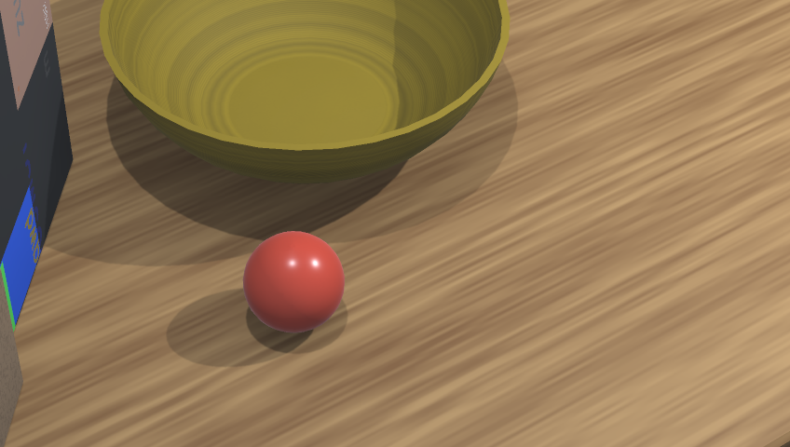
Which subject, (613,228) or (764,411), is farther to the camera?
(613,228)

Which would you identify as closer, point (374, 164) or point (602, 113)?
point (374, 164)

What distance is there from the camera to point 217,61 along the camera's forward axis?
0.68 m

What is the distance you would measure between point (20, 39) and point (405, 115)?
162 millimetres

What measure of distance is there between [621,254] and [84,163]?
0.20 metres

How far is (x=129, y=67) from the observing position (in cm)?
63.5

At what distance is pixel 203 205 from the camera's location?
2.062 ft

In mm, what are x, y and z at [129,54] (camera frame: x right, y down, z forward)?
(-99, -63, 641)

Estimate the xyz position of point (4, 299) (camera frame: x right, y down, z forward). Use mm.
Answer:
(-122, 24, 534)

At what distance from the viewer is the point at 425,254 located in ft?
2.01

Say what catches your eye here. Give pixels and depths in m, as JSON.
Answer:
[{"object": "ball", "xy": [293, 281], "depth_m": 0.560}]

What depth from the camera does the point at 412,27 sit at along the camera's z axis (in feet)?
2.24

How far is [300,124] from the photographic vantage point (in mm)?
656

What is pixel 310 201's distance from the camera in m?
0.63

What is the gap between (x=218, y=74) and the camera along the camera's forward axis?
2.214 ft

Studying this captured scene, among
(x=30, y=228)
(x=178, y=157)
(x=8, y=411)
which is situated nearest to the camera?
(x=8, y=411)

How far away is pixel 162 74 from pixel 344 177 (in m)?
0.10

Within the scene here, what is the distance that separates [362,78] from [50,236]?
0.462 ft
